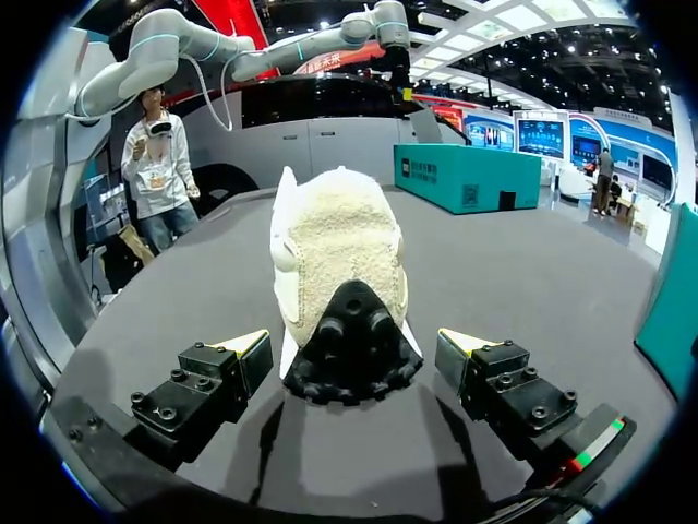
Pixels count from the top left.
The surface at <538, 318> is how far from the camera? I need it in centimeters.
15.5 cm
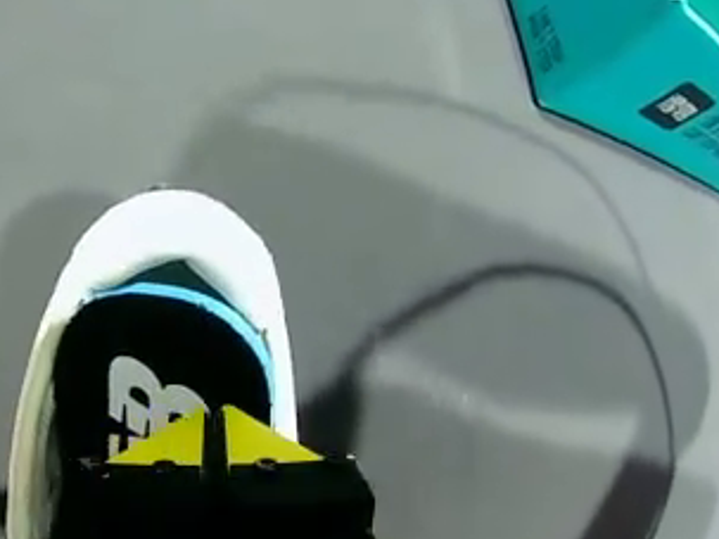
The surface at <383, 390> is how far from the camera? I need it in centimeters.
24.5 cm
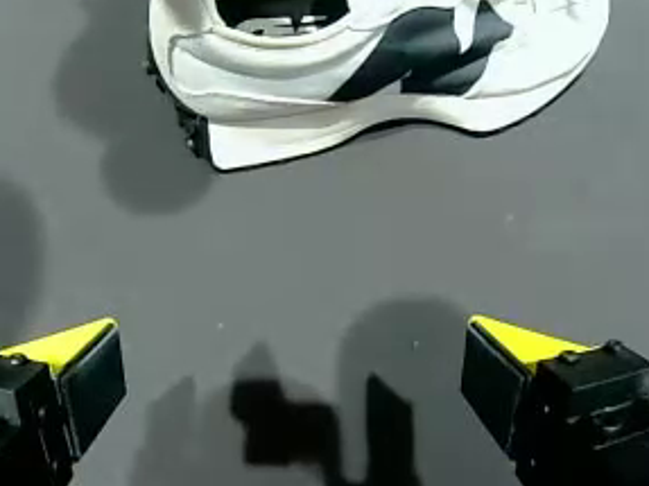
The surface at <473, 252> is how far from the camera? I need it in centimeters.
25.1 cm
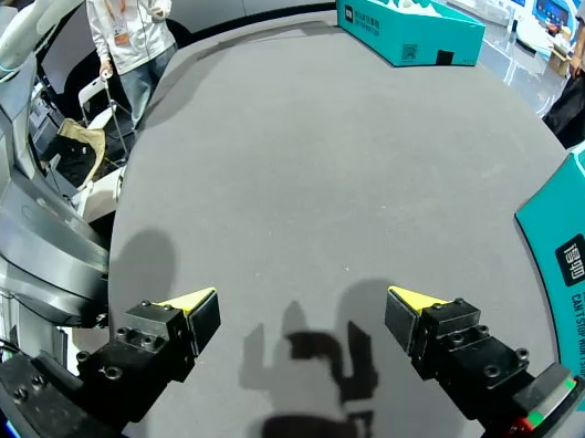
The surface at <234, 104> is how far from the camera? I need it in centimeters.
41.4 cm
